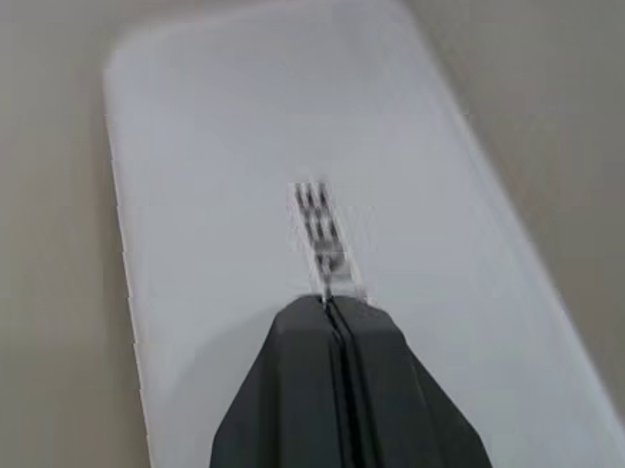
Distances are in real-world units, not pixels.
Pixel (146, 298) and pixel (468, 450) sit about 0.068 metres from each other.
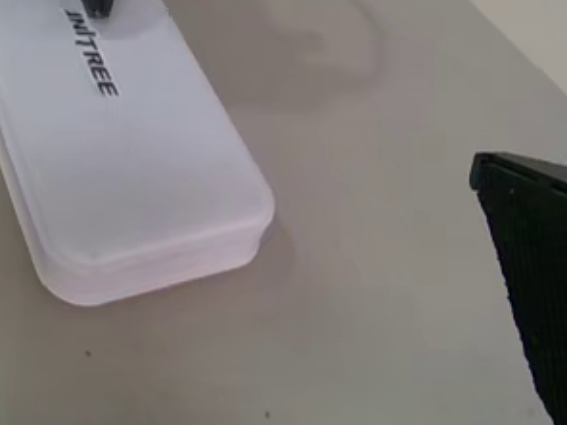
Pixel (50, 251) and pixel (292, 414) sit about 0.087 metres from each other.
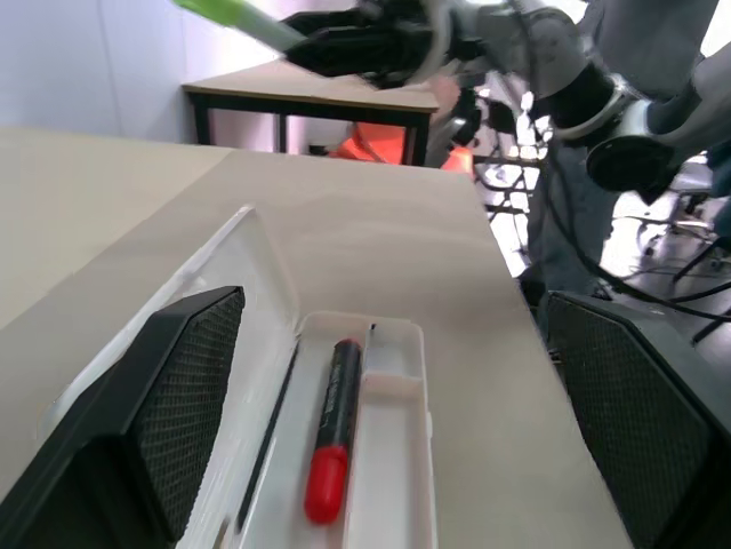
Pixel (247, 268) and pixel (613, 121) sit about 0.301 metres from each other.
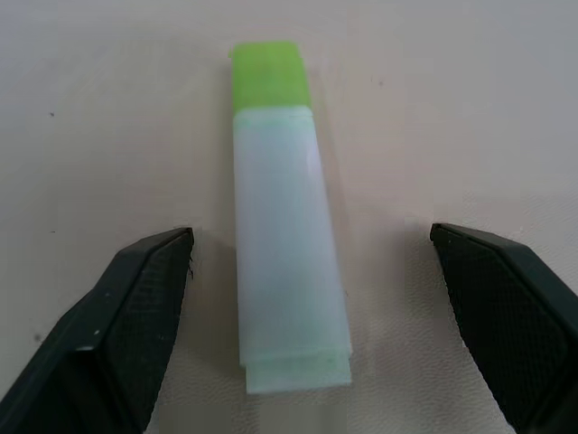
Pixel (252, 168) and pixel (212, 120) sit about 0.035 metres from each other.
